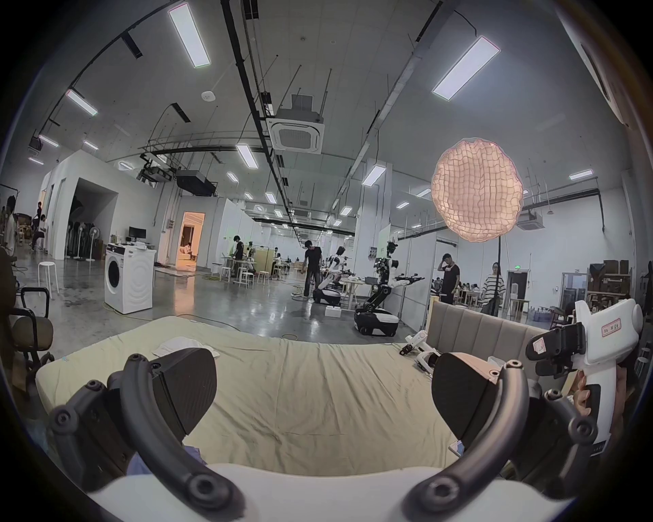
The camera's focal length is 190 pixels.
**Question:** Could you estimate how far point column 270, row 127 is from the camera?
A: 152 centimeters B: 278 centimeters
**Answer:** B

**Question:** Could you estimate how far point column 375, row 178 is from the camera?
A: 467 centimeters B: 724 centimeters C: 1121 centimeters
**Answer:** A

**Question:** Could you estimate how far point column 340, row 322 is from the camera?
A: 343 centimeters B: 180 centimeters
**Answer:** A

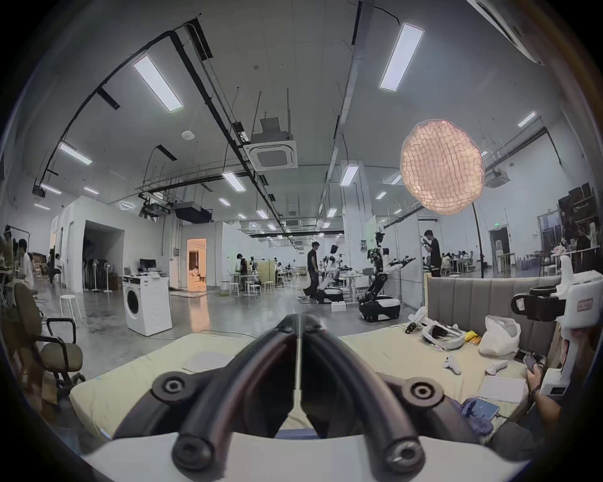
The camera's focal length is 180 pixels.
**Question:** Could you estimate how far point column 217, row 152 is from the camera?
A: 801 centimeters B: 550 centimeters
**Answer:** B

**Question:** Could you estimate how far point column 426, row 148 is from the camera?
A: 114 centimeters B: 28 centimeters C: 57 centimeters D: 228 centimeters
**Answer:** A

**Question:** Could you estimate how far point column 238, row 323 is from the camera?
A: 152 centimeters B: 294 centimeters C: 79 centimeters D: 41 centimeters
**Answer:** B

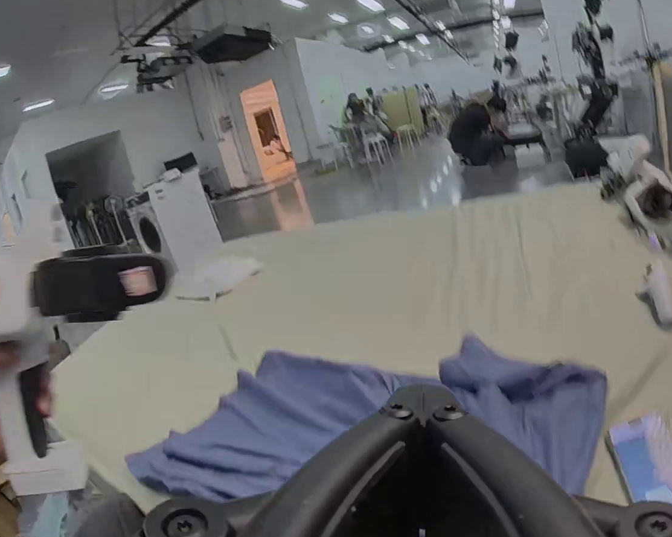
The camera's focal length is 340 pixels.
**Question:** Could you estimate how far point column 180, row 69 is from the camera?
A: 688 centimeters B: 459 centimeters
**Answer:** A

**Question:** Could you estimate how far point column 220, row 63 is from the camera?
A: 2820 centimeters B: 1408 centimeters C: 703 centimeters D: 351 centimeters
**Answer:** C

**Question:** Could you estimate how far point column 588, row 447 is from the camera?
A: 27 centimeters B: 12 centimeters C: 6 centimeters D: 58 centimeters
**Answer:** A

